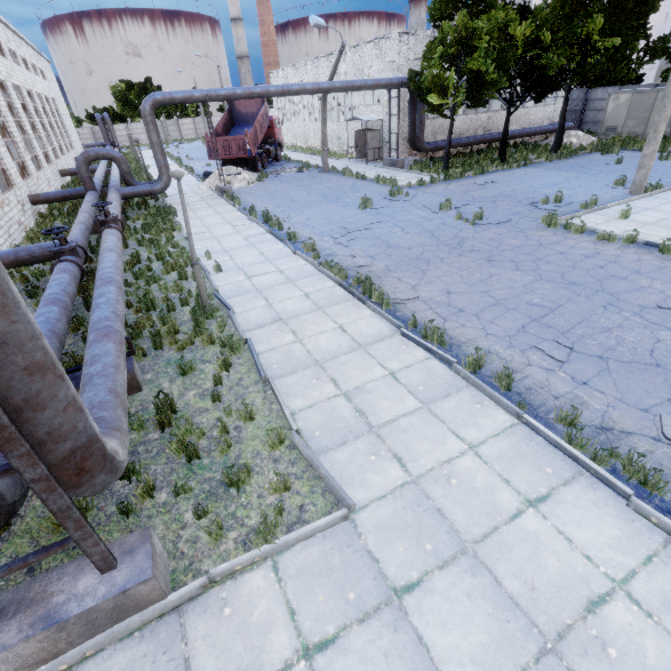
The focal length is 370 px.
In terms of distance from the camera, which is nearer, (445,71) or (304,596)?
(304,596)

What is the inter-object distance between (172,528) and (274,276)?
25.3ft

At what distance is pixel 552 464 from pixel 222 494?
445cm

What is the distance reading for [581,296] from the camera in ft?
28.5

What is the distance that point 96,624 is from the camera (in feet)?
11.5

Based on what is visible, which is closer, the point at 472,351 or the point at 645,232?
the point at 472,351

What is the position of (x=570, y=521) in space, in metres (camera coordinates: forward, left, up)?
(4.30, -2.74, -2.17)

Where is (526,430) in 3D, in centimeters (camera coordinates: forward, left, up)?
(546, -283, -141)

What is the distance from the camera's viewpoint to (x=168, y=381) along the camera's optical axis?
707cm

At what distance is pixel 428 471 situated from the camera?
4.99 meters

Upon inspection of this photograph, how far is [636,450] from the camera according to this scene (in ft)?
16.5

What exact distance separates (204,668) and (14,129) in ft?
95.4

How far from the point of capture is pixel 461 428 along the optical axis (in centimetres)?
558

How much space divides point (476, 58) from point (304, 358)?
22243 mm

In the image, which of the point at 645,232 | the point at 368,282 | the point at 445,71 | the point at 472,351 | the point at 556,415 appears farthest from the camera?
the point at 445,71

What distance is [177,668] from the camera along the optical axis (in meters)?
3.43

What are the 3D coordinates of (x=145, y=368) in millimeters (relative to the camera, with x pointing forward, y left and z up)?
(7471, 3879, -673)

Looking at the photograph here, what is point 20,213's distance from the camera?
17.5 m

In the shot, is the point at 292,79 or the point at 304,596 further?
the point at 292,79

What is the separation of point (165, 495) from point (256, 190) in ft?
69.6

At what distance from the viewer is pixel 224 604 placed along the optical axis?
3.84m

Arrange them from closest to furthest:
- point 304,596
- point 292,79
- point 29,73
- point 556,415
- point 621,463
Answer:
1. point 304,596
2. point 621,463
3. point 556,415
4. point 29,73
5. point 292,79

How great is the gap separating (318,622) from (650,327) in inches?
321
